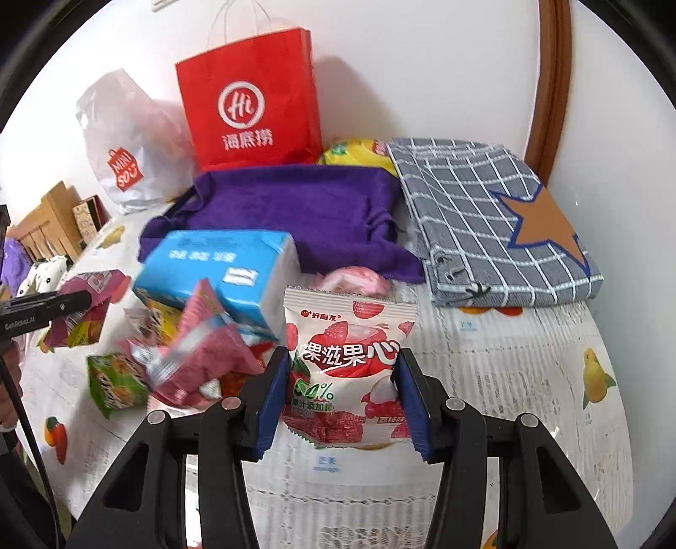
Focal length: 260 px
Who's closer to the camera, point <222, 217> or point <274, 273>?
Closer: point <274, 273>
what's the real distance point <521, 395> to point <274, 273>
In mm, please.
Looks like 233mm.
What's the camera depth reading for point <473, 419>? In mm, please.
Its depth is about 65mm.
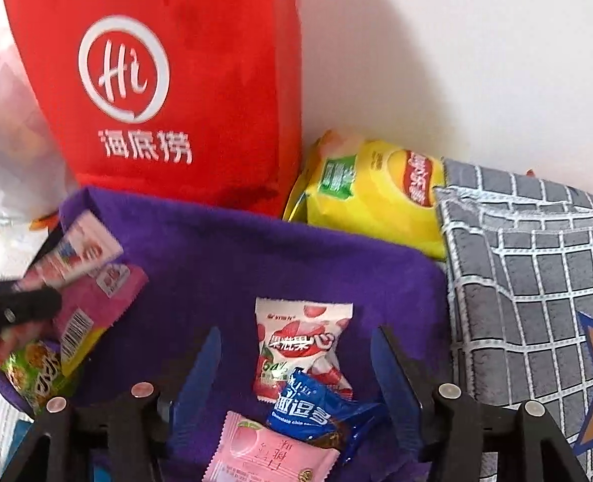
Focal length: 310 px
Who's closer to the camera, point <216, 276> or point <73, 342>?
Closer: point <73, 342>
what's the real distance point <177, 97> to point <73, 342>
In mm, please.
Looks like 178mm.
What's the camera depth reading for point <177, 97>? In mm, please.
Its depth is about 174mm.
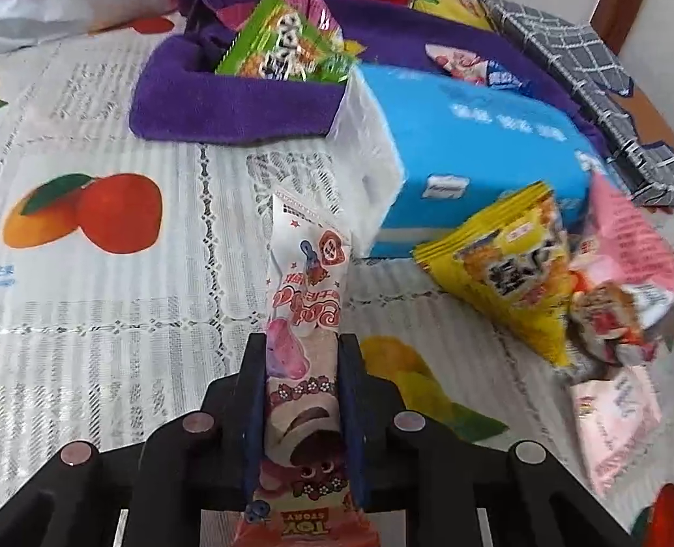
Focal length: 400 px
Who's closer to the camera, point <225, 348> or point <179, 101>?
Closer: point <225, 348>
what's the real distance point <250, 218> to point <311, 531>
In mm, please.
Looks like 136mm.
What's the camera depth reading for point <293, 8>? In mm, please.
Its depth is about 197mm.
